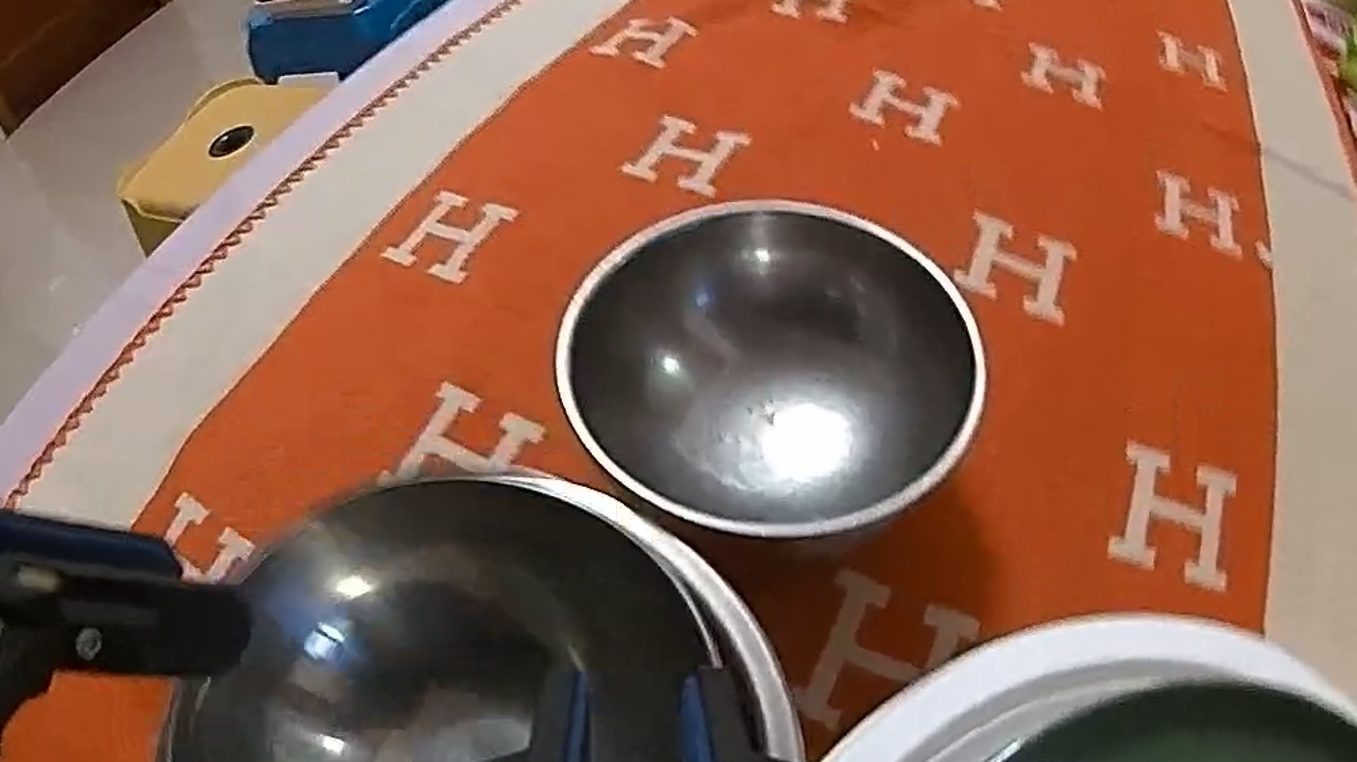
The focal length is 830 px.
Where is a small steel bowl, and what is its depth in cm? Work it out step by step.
Pixel: (768, 372)
Endpoints: (557, 371), (985, 371)
Size in the image = 985 − 557 = 428 px
Actual size ≈ 11.1 cm
Depth = focal length × actual size ÷ size in the image = 830 × 11.1 ÷ 428 = 21.5 cm
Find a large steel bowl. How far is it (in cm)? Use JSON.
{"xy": [414, 617], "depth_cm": 18.0}
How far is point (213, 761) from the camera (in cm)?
15.7
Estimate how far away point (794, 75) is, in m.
0.37
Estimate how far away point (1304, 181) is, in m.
0.31
